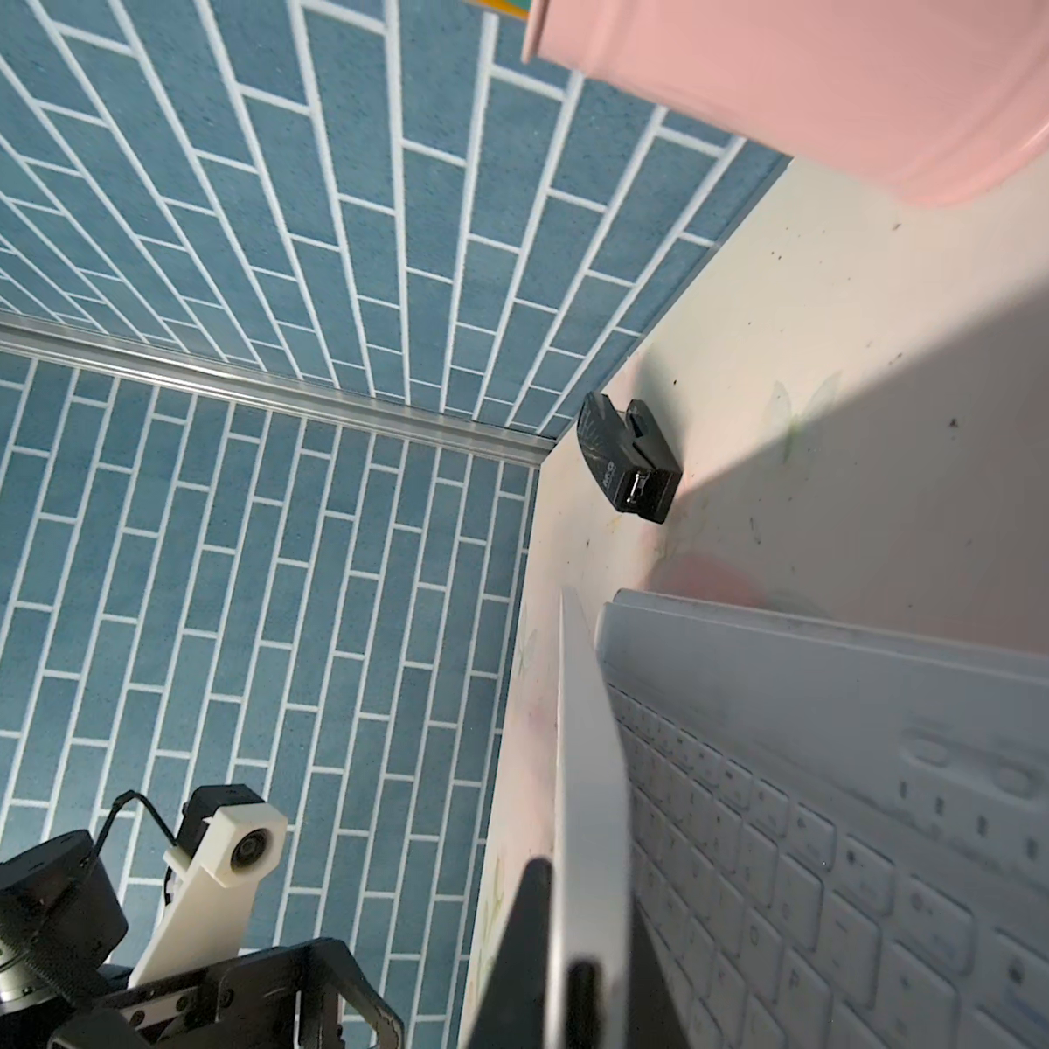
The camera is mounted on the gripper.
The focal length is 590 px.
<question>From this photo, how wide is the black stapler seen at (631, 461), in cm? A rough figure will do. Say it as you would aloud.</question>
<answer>four centimetres</answer>
